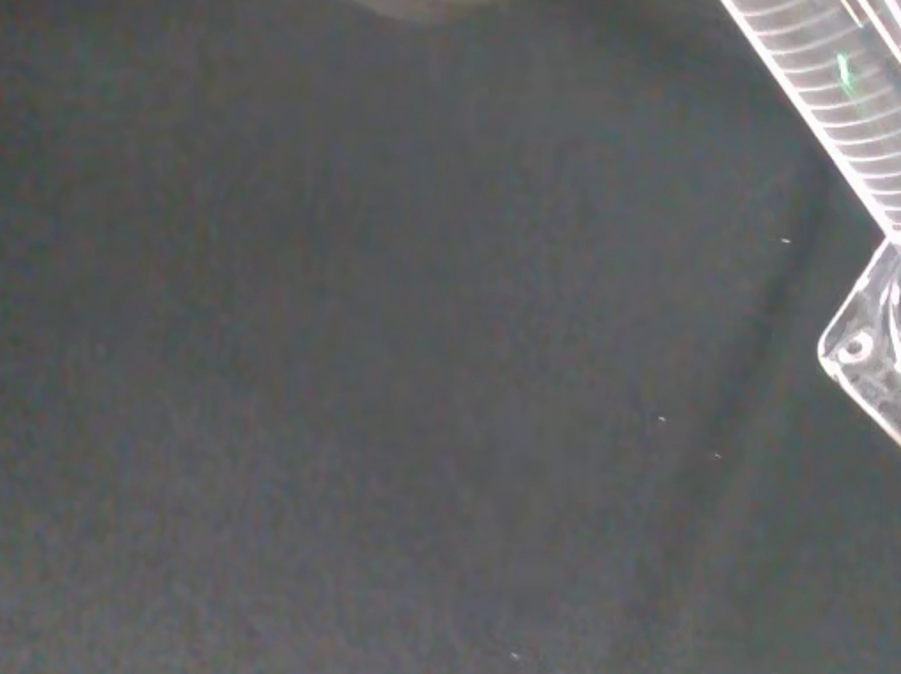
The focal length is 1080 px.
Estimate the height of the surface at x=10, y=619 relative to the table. It's 0 millimeters up.
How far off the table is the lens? The camera is at 247 millimeters.
